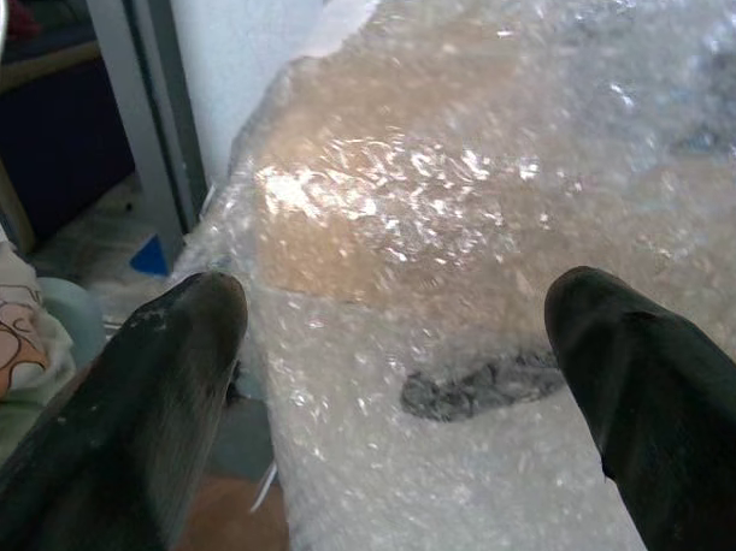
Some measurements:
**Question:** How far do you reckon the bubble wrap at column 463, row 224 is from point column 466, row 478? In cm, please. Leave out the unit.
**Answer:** 9.1

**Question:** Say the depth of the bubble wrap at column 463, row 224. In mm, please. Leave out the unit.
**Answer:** 122

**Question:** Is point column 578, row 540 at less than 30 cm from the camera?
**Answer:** Yes

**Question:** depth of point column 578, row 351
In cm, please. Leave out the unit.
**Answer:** 9.0

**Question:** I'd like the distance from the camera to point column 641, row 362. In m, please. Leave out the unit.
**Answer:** 0.072

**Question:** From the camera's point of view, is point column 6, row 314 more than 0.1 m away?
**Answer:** Yes

